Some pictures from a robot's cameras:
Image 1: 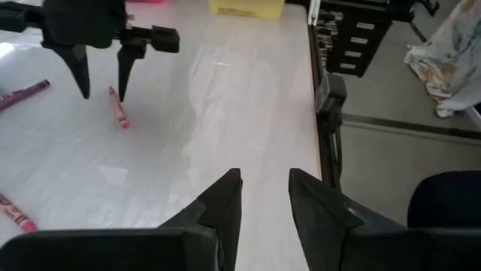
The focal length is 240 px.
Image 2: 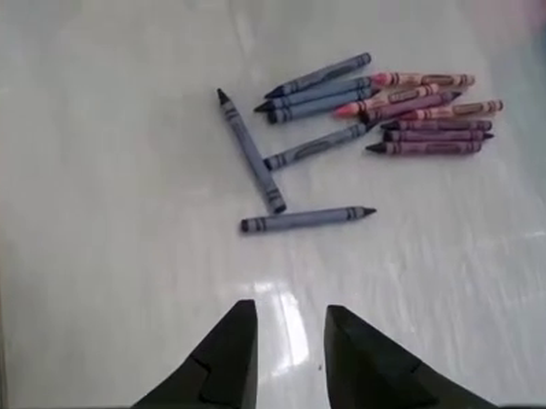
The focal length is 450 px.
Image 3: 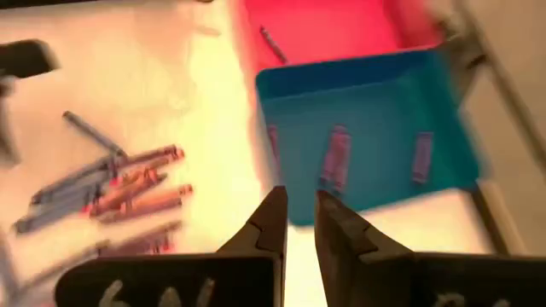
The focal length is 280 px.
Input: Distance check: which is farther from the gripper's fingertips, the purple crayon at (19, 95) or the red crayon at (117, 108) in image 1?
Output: the purple crayon
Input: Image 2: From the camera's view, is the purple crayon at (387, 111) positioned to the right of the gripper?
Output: yes
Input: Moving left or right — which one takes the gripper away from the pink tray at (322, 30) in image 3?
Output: left
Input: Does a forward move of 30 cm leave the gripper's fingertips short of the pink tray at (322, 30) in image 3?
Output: yes
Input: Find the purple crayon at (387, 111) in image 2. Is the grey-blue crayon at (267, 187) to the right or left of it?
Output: left
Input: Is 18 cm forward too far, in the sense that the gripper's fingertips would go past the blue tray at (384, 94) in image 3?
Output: no
